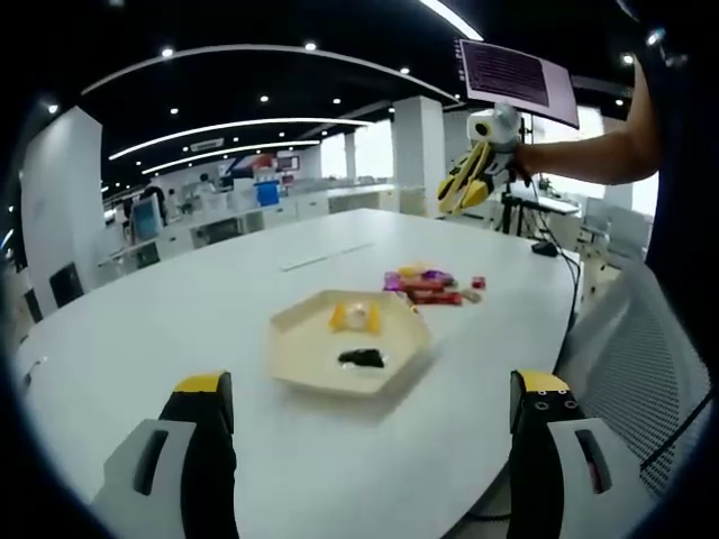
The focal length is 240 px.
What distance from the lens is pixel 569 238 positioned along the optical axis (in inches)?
73.61

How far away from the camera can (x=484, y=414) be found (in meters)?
0.19

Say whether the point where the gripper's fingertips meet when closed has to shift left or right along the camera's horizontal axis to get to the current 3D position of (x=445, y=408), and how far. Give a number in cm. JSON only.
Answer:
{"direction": "right", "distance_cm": 8.0}

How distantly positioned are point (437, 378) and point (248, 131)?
675.9 cm

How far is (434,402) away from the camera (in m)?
0.21

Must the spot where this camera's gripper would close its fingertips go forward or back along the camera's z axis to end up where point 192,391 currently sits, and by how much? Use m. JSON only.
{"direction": "back", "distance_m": 0.054}

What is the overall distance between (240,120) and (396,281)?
554.1 centimetres

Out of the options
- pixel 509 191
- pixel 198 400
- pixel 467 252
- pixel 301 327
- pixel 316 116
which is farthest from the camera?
pixel 316 116

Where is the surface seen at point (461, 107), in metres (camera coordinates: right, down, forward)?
(2.001, -3.622, 3.976)

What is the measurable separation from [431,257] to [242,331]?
0.48 metres

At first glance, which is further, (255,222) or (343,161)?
(343,161)

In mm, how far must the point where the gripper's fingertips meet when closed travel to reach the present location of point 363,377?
142

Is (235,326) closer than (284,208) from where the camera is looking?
Yes

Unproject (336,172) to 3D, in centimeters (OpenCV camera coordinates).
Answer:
(-82.2, -251.0, 551.7)

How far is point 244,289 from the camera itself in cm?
48.7

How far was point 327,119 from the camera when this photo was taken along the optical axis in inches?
190.53

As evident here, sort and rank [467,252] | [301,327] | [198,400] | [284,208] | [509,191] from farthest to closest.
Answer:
[284,208], [509,191], [467,252], [301,327], [198,400]

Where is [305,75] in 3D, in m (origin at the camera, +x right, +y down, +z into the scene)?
(-1.044, -3.196, 2.751)

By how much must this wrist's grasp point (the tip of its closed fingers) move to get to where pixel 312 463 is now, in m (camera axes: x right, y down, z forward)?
(-0.047, 0.117, 0.031)

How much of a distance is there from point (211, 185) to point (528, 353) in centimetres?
648.6

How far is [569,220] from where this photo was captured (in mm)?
1826

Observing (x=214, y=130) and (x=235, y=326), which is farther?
(x=214, y=130)

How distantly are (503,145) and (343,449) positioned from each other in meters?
0.44

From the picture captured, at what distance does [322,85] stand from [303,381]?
466.2cm

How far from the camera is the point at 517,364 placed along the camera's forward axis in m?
0.24

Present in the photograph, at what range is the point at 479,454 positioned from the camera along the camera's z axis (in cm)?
14.9

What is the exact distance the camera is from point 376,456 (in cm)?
16.3
